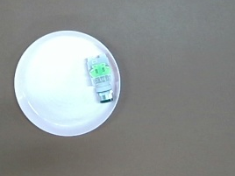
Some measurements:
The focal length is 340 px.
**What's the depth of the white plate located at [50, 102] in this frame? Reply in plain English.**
23.9 inches or so.

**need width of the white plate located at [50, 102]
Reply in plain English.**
The white plate located at [50, 102]: about 7.3 inches.

